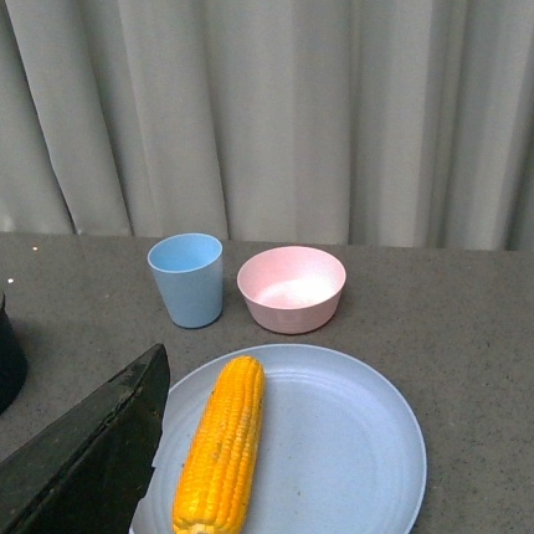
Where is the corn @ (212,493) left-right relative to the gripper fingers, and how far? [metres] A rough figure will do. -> Probably 0.08 metres to the left.
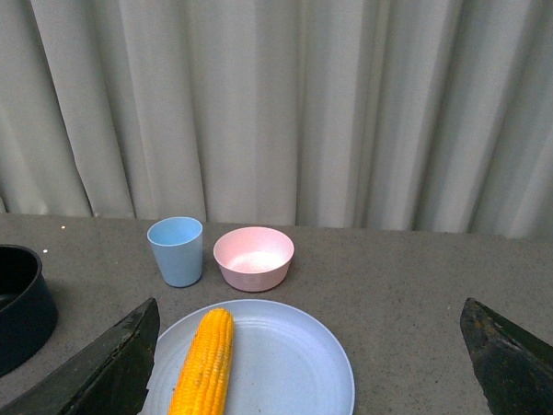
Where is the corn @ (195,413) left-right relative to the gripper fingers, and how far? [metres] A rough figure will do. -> Probably 0.08 metres to the left.
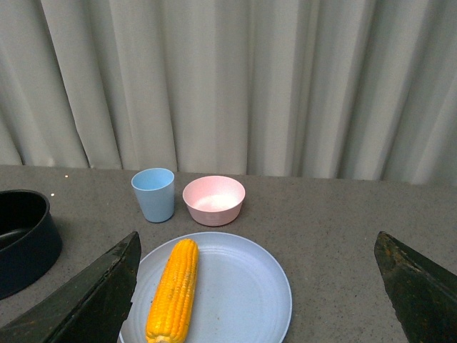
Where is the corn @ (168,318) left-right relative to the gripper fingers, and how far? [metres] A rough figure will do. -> Probably 0.08 metres to the left.
